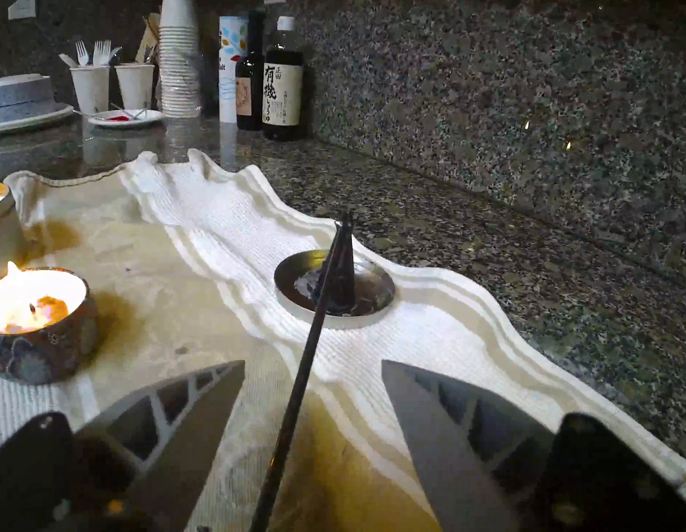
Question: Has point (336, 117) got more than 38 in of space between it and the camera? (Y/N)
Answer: N

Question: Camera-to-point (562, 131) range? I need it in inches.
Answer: around 15.5 in

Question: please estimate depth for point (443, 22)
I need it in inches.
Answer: around 17.4 in

